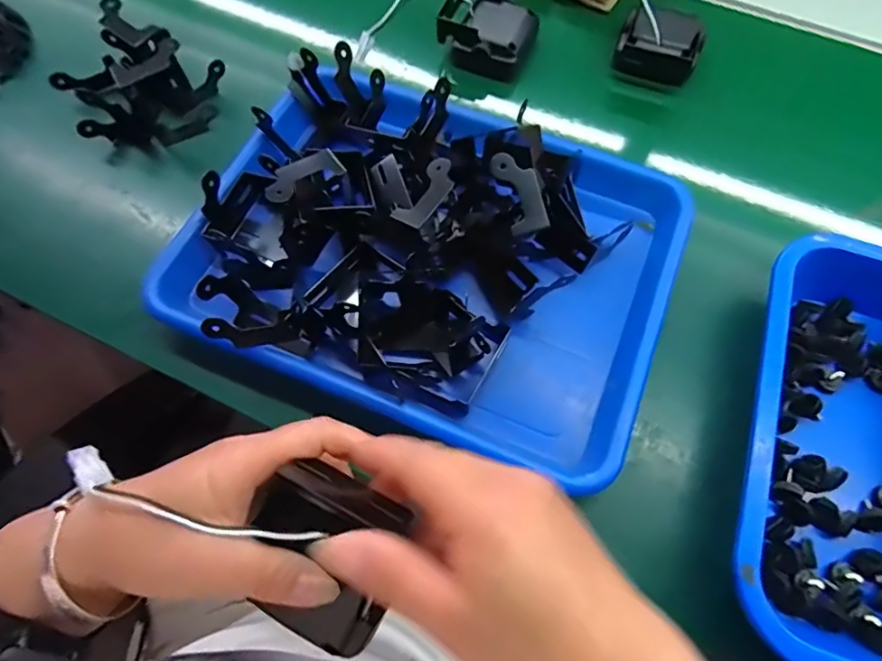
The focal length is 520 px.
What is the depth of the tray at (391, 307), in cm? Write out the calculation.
Edges: (205, 174), (653, 356)
Actual span ≈ 33.3 cm
Span in pixels = √((653 − 205)² + (356 − 174)²) = 484 px
Depth = focal length × actual span ÷ span in pixels = 520 × 33.3 ÷ 484 = 35.8 cm
